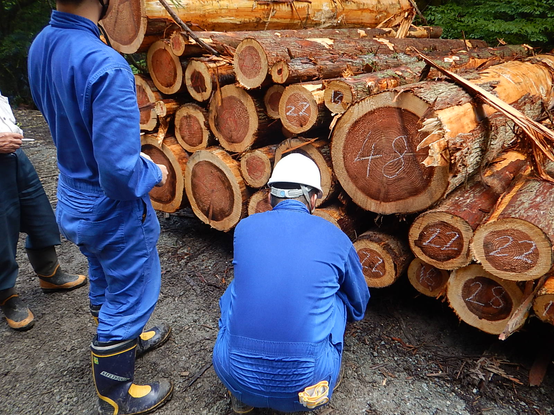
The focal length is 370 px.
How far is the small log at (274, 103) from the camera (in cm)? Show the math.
Edge pixels: (279, 84), (273, 118)
True span ≈ 30.1 cm
Span in pixels = √((279 − 273)² + (118 − 84)²) = 35 px
Depth = focal length × true span ÷ span in pixels = 370 × 30.1 ÷ 35 = 318.2 cm
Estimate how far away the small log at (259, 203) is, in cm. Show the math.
Edge pixels: (268, 189), (248, 215)
True span ≈ 28.9 cm
Span in pixels = √((268 − 248)² + (215 − 189)²) = 33 px
Depth = focal length × true span ÷ span in pixels = 370 × 28.9 ÷ 33 = 324.0 cm
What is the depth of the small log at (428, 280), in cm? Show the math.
Edge pixels: (407, 270), (446, 287)
True span ≈ 31.6 cm
Span in pixels = √((446 − 407)² + (287 − 270)²) = 43 px
Depth = focal length × true span ÷ span in pixels = 370 × 31.6 ÷ 43 = 271.9 cm
